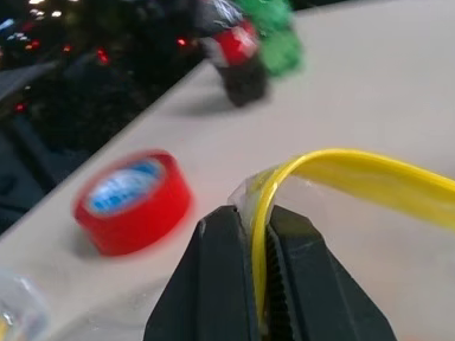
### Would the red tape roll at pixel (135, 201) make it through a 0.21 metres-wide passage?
Yes

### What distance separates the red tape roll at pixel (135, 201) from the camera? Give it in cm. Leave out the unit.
40.4

